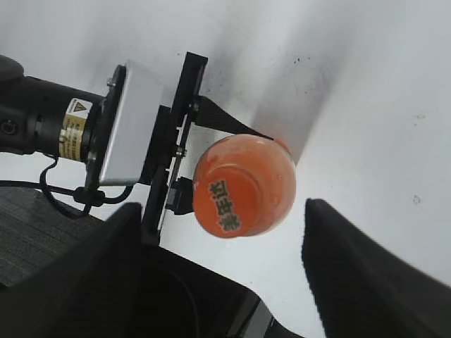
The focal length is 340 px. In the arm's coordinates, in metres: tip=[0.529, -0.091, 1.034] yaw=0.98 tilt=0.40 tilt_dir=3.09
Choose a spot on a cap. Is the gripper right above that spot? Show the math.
Cap: at (230, 197)
Where the gripper would land: (234, 212)
Error right in the image: about -0.002 m
Error up in the image: about 0.006 m
Image right, in the arm's axes = (cos(yaw), sin(yaw)) = (cos(0.98), sin(0.98)) = (0.557, 0.830)
Image up, in the arm's axes = (-sin(yaw), cos(yaw)) = (-0.830, 0.557)
Move = error right * image right + error up * image up = -0.002 * (0.557, 0.830) + 0.006 * (-0.830, 0.557) = (-0.006, 0.002) m
Goal = tip + move = (0.529, -0.091) + (-0.006, 0.002) = (0.523, -0.089) m
Length of the move = sqrt((-0.006)^2 + 0.002^2) = 0.006 m
Lined up (within 0.02 m)? 0.006 < 0.02, so yes
